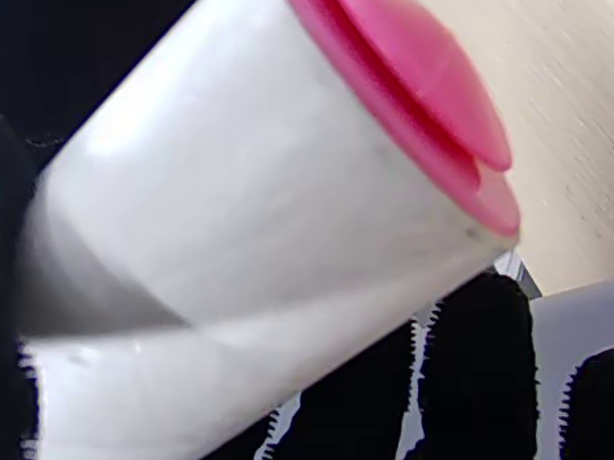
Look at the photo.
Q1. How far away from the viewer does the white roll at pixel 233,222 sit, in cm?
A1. Roughly 8.7 cm

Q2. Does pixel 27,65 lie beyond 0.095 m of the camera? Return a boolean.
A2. True

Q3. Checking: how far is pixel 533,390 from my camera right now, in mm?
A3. Roughly 133 mm

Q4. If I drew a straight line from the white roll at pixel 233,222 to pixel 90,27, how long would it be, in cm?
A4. Roughly 8.2 cm

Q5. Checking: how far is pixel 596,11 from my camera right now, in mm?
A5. Roughly 348 mm

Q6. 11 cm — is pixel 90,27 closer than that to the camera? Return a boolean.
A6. False

